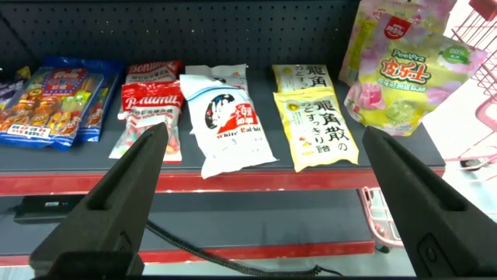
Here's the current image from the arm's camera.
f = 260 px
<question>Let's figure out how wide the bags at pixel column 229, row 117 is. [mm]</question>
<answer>116 mm.</answer>
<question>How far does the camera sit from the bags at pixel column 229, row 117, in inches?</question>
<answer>17.9 in.</answer>
